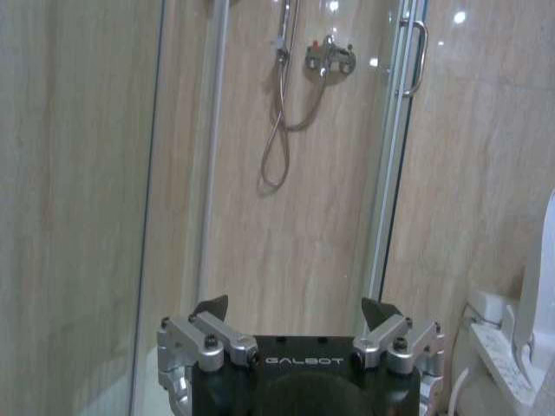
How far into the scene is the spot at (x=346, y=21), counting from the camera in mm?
1154 millimeters

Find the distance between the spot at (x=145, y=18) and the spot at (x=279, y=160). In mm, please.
606 millimeters

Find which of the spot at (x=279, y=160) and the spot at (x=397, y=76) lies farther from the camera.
the spot at (x=279, y=160)

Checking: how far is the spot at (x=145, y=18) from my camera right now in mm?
873 millimeters

